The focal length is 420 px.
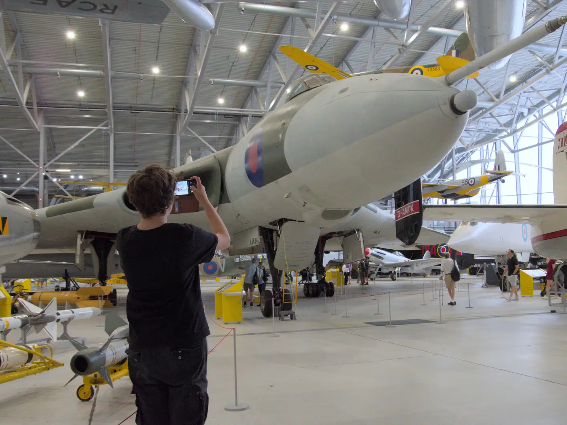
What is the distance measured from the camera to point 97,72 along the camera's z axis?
645 inches

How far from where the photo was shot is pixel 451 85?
12.9 feet

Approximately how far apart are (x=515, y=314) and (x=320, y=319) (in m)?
3.84

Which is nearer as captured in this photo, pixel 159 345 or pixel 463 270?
pixel 159 345

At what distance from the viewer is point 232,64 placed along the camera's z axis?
712 inches

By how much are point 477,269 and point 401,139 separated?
3283 cm

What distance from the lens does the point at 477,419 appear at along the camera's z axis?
9.00 ft

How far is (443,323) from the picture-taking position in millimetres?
7106

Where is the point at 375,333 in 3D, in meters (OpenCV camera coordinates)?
(1.38, 1.81, 6.29)

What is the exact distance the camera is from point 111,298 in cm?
1146

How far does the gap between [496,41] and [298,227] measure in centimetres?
819

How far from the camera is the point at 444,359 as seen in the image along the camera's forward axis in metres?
4.44

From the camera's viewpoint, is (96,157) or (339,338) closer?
(339,338)

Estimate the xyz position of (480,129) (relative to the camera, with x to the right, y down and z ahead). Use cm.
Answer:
(1462, -619, 3121)

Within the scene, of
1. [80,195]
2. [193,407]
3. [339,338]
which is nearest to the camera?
[193,407]

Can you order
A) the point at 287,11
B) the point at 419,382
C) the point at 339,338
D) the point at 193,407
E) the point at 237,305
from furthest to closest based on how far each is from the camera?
the point at 287,11 > the point at 237,305 > the point at 339,338 > the point at 419,382 > the point at 193,407

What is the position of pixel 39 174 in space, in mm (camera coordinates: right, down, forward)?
(-10366, -1627, 17860)

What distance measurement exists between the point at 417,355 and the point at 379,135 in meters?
2.50

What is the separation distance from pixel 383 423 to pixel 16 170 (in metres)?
29.9

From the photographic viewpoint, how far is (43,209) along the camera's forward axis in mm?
9679

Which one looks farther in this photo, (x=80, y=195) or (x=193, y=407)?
(x=80, y=195)

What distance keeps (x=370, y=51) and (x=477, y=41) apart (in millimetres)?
5241

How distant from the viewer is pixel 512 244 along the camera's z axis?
17997mm
